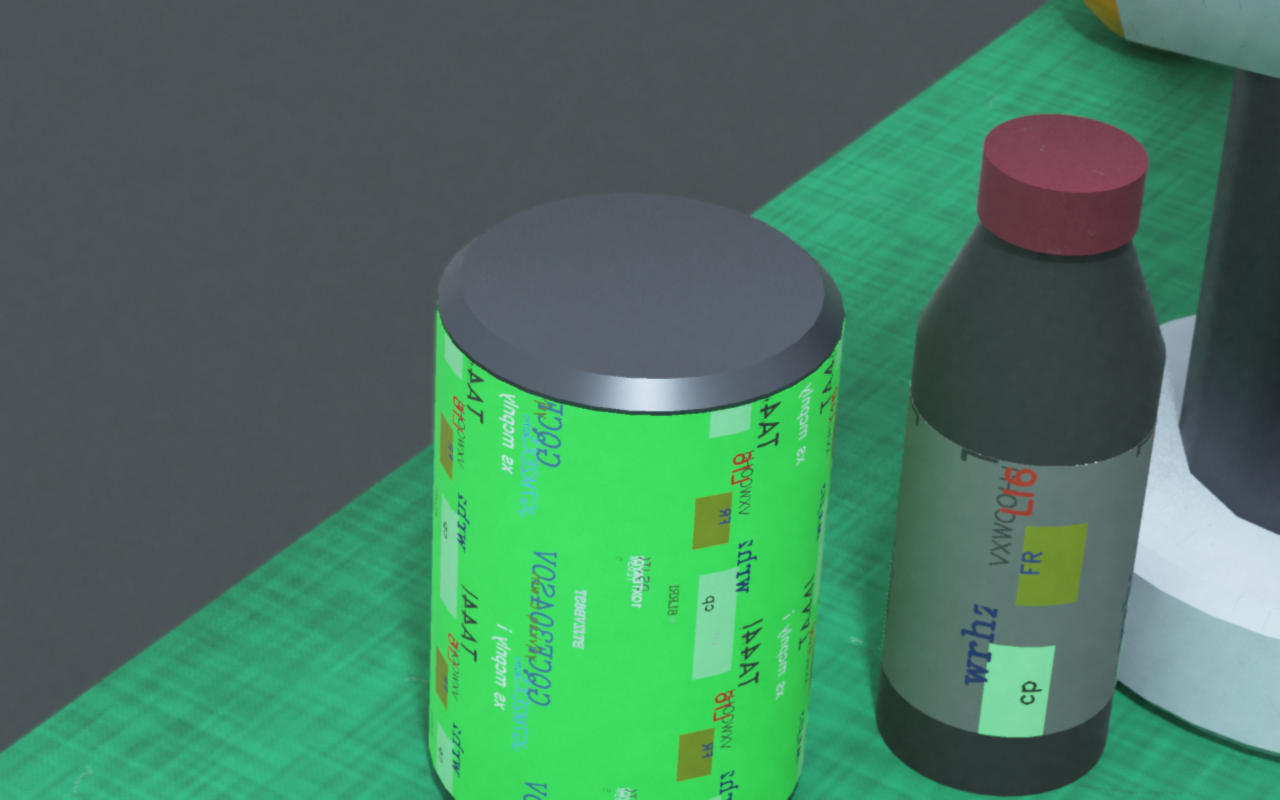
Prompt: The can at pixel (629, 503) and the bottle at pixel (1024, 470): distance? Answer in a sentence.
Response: The distance of the can at pixel (629, 503) from the bottle at pixel (1024, 470) is about 0.080 m.

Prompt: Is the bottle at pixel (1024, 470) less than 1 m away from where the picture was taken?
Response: Yes

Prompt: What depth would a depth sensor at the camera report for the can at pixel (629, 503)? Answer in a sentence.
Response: From the lens, the can at pixel (629, 503) is about 0.592 m away.

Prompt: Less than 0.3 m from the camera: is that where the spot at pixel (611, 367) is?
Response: No

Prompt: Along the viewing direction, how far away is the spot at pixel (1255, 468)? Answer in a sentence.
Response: The camera depth at the spot at pixel (1255, 468) is 0.682 m.

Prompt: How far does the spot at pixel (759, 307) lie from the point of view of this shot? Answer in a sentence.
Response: The range from the camera to the spot at pixel (759, 307) is 0.605 m.

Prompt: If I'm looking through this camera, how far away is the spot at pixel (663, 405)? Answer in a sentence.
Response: Along the camera's viewing axis, the spot at pixel (663, 405) is 0.582 m out.

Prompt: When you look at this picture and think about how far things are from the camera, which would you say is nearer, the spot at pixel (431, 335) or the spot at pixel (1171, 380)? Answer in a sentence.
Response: Of the spot at pixel (431, 335) and the spot at pixel (1171, 380), the one in front from the camera's view is the spot at pixel (1171, 380).

